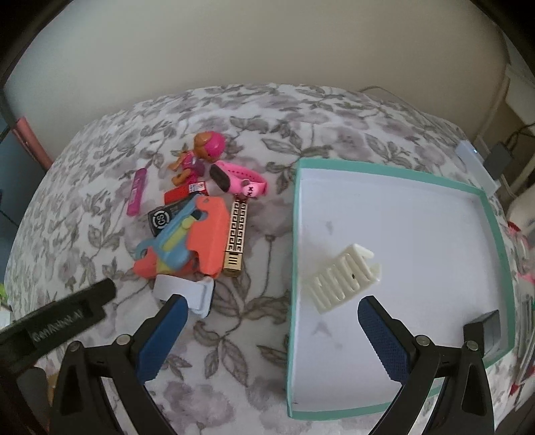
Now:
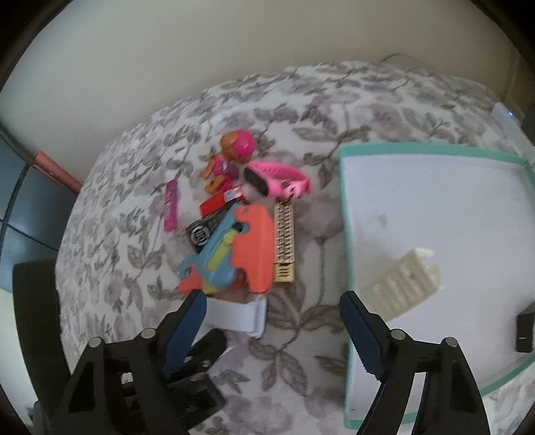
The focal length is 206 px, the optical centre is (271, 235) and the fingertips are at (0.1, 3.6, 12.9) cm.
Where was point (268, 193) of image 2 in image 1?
[228, 189]
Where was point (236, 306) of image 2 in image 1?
[185, 281]
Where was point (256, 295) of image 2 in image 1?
[205, 277]
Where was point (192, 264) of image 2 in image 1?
[149, 246]
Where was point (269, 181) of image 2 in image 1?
[231, 179]
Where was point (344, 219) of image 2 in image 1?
[294, 221]
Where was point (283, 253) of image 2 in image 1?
[234, 244]
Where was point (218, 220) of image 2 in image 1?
[180, 207]
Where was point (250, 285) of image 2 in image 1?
[201, 267]
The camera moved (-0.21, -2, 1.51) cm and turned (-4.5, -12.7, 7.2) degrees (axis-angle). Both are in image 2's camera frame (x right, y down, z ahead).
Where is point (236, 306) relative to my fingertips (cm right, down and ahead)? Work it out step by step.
Match in image 1: (185, 281)
Lens distortion: small
Without the rotation = (185, 281) rotated by (4.5, 12.7, -7.2) degrees = (240, 269)
Disparity in y = 269 - 306 = -37 px
Pixels from centre = 269 - 235 = 34 px
Depth = (focal length · move down - pixels from centre · move ahead) / disparity = (206 · (-2) - 34 · 1.51) / (-37) = (-412 - 51.34) / (-37) = -463.34 / (-37) = 12.5 cm
Right of the camera ≈ -2.2 cm
Down from the camera ≈ 4.5 cm
Offset = (right, down, depth) - fingertips = (-2.2, 4.5, 12.5) - (0.1, 3.6, 12.9) = (-2.3, 0.9, -0.4) cm
If I closed now, would that point be between the fingertips? maybe
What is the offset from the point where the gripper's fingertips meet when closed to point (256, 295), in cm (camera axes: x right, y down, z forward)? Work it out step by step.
Match in image 1: (205, 277)
Lens distortion: small
Without the rotation = (205, 277) rotated by (4.5, 12.7, -7.2) degrees = (258, 264)
Disparity in y = 264 - 295 = -31 px
Pixels from centre = 264 - 235 = 29 px
Depth = (focal length · move down - pixels from centre · move ahead) / disparity = (206 · (-2) - 29 · 1.51) / (-31) = (-412 - 43.79) / (-31) = -455.79 / (-31) = 14.7 cm
Right of the camera = (x - centre x) · depth / focal length = (256 - 271) · 14.7 / 206 = -1.1 cm
Down from the camera = (y - centre y) · depth / focal length = (295 - 235) · 14.7 / 206 = 4.3 cm
Offset = (right, down, depth) - fingertips = (-1.1, 4.3, 14.7) - (0.1, 3.6, 12.9) = (-1.2, 0.7, 1.8) cm
If I closed now, would that point be between the fingertips? no
